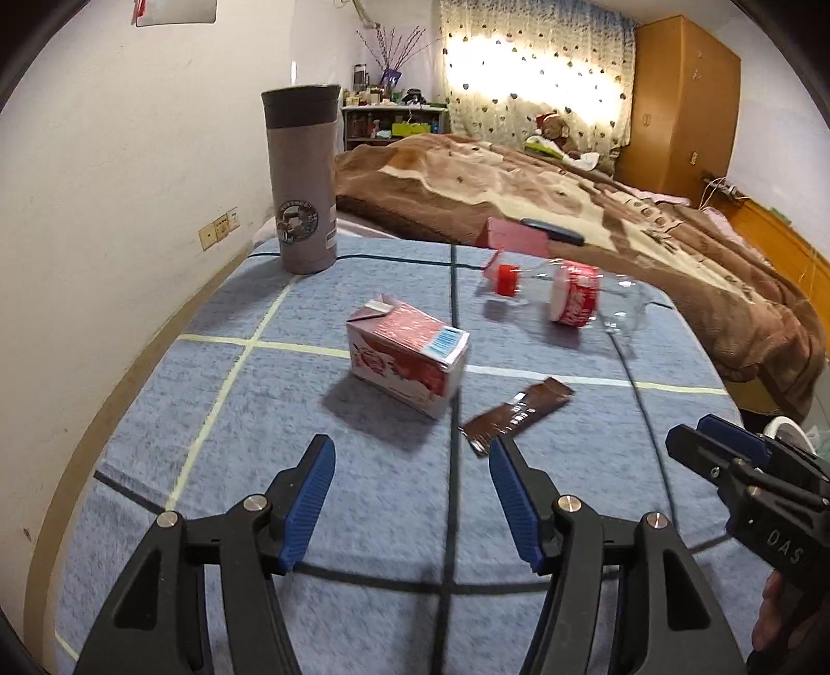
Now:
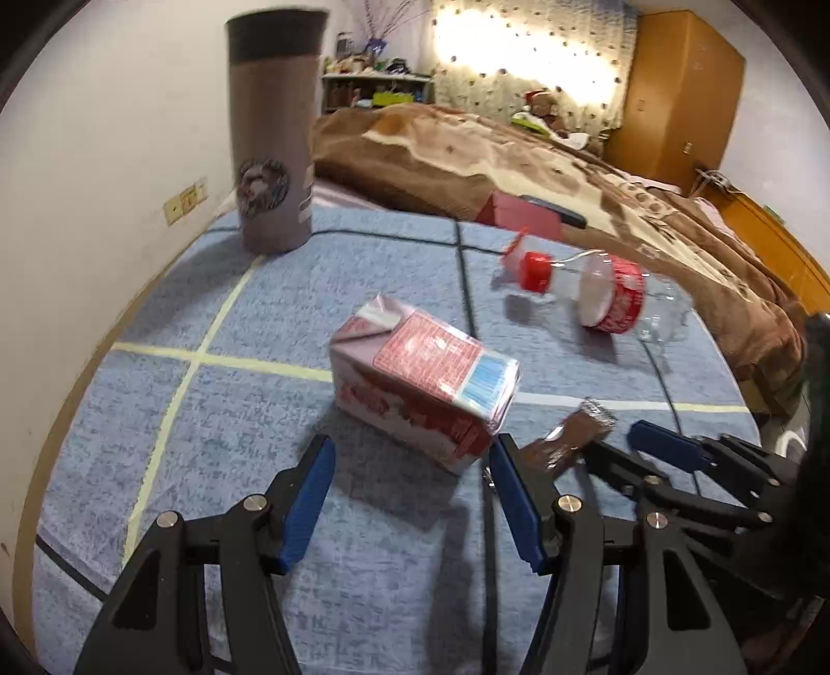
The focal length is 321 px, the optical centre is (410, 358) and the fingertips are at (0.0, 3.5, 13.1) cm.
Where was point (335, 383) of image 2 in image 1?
[351, 355]
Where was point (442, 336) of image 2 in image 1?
[420, 317]
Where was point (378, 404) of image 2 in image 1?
[378, 364]
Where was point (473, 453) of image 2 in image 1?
[439, 394]
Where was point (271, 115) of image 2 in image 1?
[301, 168]
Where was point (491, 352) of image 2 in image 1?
[449, 326]
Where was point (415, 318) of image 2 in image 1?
[402, 307]
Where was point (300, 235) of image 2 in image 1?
[327, 259]
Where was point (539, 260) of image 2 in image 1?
[509, 270]
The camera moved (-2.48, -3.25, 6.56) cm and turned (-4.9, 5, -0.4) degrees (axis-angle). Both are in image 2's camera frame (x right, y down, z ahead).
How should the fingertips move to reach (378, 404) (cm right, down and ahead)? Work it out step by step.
Same point in image 1: (378, 364)
Lens distortion: small
Without the rotation = (378, 364) rotated by (4.9, -5, 0.4) degrees = (349, 336)
Parallax in y = 336 - 404 = -68 px
Pixels from centre = 336 - 358 = -22 px
Depth = (focal length * move down - pixels from centre * move ahead) / parallax = (321 * (-3.25) - (-22) * 6.56) / (-68) = (-1043.25 - (-144.32)) / (-68) = -898.93 / (-68) = 13.2 cm
Right of the camera = (x - centre x) * depth / focal length = (378 - 410) * 13.2 / 321 = -1.3 cm
Down from the camera = (y - centre y) * depth / focal length = (404 - 358) * 13.2 / 321 = 1.9 cm
Offset = (right, down, depth) - fingertips = (-1.3, 1.9, 13.2) - (0.0, 3.5, 13.1) = (-1.3, -1.6, 0.1) cm
Between the fingers? maybe
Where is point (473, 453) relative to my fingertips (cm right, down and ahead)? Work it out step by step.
Same point in image 1: (439, 394)
Lens distortion: small
Without the rotation = (439, 394) rotated by (4.9, -5, 0.4) degrees = (411, 366)
Parallax in y = 366 - 453 = -87 px
Pixels from centre = 366 - 358 = 8 px
Depth = (focal length * move down - pixels from centre * move ahead) / parallax = (321 * (-3.25) - 8 * 6.56) / (-87) = (-1043.25 - 52.48) / (-87) = -1095.73 / (-87) = 12.6 cm
Right of the camera = (x - centre x) * depth / focal length = (473 - 410) * 12.6 / 321 = 2.5 cm
Down from the camera = (y - centre y) * depth / focal length = (453 - 358) * 12.6 / 321 = 3.7 cm
Offset = (right, down, depth) - fingertips = (2.5, 3.7, 12.6) - (0.0, 3.5, 13.1) = (2.5, 0.2, -0.5) cm
Between the fingers? maybe
